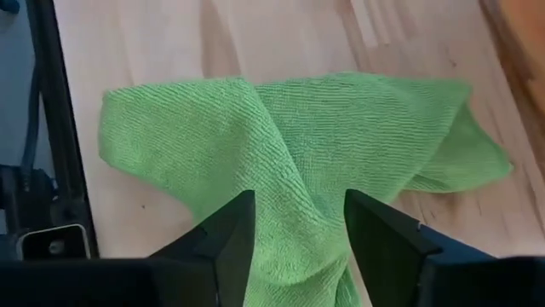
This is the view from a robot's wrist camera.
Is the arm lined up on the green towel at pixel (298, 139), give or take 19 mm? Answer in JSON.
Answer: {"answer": true}
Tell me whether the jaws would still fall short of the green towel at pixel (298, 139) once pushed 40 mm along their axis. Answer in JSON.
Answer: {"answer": true}
